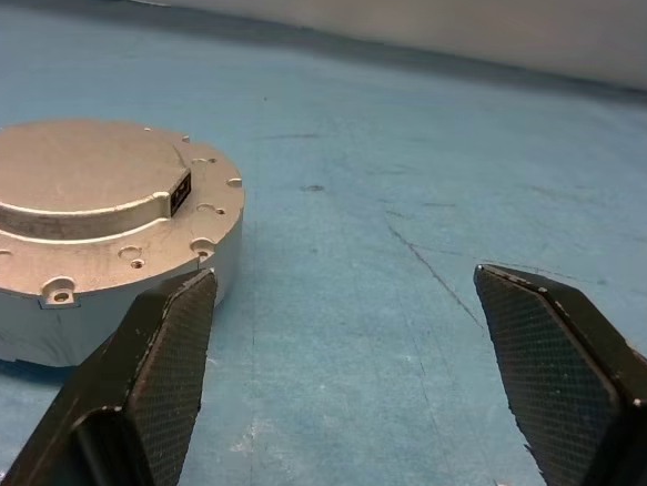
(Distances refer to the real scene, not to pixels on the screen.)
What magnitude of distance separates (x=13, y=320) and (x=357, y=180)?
0.181 metres

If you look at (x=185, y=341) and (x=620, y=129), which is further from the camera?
(x=620, y=129)

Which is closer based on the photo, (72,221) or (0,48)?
(72,221)

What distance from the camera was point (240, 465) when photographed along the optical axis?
113 millimetres

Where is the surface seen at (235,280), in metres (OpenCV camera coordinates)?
(-0.034, 0.015, 0.168)

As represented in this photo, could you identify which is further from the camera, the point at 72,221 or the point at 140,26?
the point at 140,26

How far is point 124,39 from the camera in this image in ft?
1.308

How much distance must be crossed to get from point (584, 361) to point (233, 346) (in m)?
0.104

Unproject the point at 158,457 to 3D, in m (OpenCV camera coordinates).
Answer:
(-0.026, 0.033, 0.066)

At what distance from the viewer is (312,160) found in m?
0.260

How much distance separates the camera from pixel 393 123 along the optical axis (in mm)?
331

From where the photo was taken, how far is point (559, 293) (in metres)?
0.080

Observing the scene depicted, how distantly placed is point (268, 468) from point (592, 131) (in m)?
0.424

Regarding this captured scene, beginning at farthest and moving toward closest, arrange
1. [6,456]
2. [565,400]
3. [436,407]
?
[436,407] > [6,456] > [565,400]

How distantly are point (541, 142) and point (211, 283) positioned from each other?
332 millimetres

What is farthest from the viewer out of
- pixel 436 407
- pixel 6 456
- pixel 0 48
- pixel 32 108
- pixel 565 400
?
pixel 0 48

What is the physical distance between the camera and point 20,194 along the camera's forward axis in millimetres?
116

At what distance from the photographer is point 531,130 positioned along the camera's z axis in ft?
1.236

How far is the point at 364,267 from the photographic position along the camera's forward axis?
18.7 cm

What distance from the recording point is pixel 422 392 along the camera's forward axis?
14.1 cm

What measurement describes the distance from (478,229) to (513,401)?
0.147 metres

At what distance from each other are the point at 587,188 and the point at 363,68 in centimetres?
25.0

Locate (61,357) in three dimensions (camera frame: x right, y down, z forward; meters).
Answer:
(-0.070, 0.031, 0.114)
